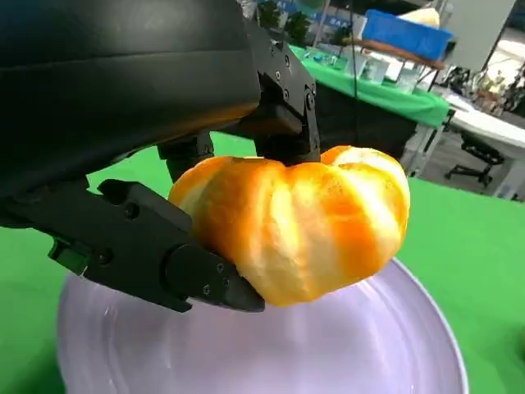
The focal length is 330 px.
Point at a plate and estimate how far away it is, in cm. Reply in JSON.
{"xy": [376, 336], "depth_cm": 18.6}
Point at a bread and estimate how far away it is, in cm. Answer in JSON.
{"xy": [307, 229], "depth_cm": 11.1}
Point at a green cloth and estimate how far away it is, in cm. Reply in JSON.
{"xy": [463, 248], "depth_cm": 32.5}
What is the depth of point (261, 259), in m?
0.108
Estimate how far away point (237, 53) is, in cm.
8.1
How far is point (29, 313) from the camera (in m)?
0.149
